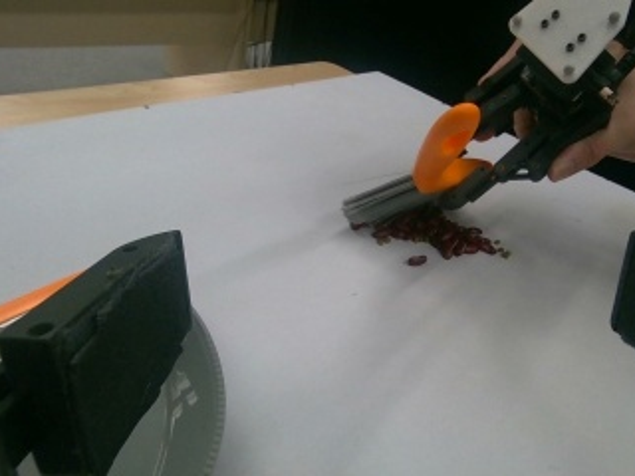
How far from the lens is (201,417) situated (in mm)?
174

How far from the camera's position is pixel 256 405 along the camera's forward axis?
199mm

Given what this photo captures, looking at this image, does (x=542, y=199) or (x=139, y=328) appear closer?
(x=139, y=328)

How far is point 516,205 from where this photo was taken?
411 mm

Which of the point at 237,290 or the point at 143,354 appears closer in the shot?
the point at 143,354

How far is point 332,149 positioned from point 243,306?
0.228 m

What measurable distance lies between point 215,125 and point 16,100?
0.592 ft

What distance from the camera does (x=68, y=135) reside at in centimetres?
35.3

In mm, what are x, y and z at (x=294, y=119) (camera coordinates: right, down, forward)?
(-24, -128, 468)

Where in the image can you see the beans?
[437, 237]

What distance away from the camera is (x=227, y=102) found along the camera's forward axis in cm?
47.0

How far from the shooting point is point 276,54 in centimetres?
148.6

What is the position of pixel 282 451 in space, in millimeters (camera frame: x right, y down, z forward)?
(-14, 91, 185)

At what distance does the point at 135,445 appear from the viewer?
0.177 metres

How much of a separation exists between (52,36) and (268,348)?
149.2 centimetres

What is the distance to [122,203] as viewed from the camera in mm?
297

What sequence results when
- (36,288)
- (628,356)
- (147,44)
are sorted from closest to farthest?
(36,288) < (628,356) < (147,44)

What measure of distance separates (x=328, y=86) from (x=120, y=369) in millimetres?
565
